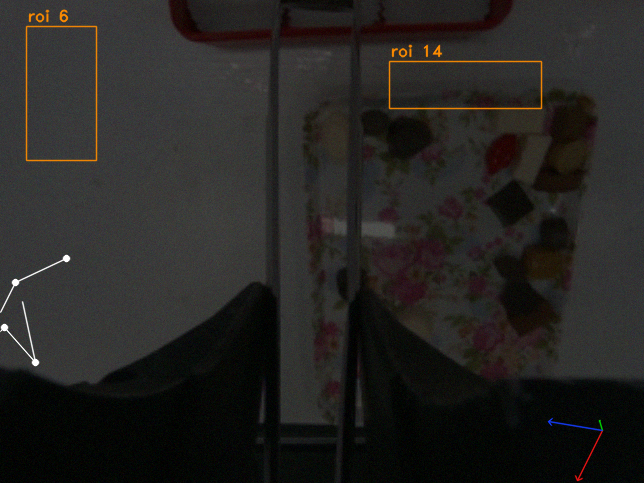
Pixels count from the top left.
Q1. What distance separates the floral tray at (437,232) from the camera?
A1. approx. 35.4 cm

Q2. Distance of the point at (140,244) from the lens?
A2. approx. 37.1 cm

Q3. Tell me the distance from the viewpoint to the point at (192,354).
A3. approx. 8.6 cm

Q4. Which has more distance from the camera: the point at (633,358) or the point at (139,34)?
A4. the point at (633,358)

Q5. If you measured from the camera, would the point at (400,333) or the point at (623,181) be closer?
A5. the point at (400,333)

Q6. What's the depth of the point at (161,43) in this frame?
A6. approx. 31.6 cm

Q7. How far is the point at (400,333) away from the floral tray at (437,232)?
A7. approx. 26.6 cm

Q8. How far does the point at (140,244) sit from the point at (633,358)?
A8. approx. 45.5 cm

